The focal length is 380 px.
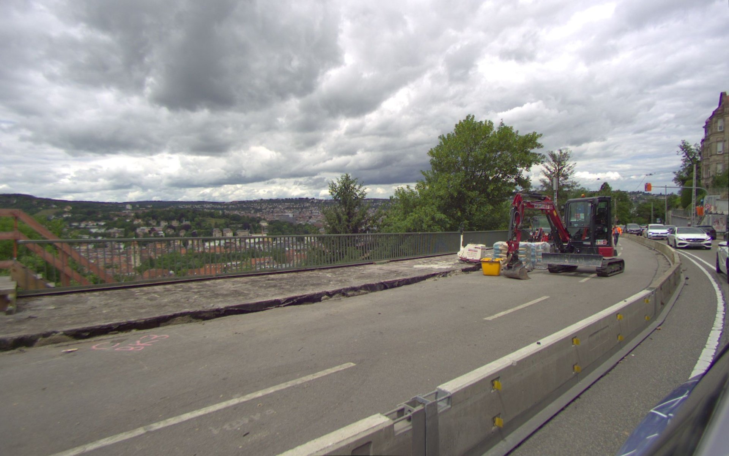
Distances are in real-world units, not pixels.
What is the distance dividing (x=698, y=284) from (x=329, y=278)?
9409mm

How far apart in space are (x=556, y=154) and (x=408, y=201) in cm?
6448

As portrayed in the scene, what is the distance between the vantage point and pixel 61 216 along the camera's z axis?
89.7ft

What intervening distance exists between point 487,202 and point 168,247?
21004 millimetres

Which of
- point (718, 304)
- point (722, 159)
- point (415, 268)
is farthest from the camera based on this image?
point (722, 159)

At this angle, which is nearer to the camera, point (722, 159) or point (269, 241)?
point (269, 241)

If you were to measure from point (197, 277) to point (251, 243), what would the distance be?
167 cm

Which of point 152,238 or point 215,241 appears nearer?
point 152,238

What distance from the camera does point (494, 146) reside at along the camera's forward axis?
28848mm

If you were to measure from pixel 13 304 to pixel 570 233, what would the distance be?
14200 millimetres

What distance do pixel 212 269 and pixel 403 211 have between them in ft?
60.8

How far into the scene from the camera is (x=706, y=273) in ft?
38.6

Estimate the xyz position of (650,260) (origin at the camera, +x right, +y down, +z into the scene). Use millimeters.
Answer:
(12461, 1493, 16137)

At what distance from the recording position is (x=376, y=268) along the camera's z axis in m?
12.4

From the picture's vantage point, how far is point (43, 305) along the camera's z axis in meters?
6.67

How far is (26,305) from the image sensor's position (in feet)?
21.6

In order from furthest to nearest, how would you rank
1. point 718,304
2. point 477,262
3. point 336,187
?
point 336,187, point 477,262, point 718,304

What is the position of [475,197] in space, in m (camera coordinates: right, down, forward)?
(7.82, -1.69, 25.55)

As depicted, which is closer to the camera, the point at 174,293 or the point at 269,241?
the point at 174,293

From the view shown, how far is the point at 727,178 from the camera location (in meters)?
54.5

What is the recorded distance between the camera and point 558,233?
1239 cm

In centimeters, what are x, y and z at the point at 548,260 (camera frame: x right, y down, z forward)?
(611, 114, 1217)

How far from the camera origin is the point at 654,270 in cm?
1246
